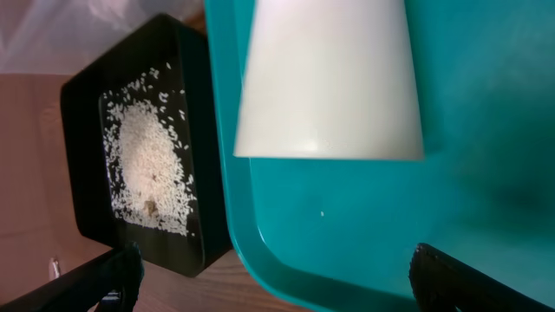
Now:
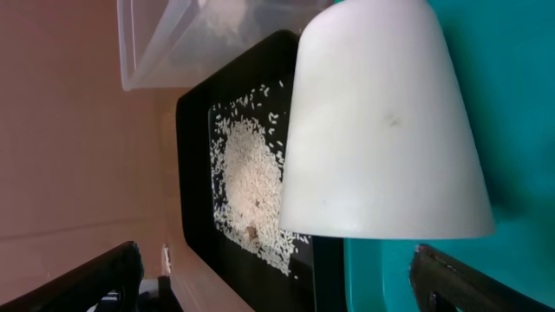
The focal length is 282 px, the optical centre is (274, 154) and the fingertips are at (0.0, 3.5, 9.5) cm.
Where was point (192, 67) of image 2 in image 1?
[79, 54]
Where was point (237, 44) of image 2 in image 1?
[123, 29]
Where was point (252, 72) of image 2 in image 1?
[141, 56]
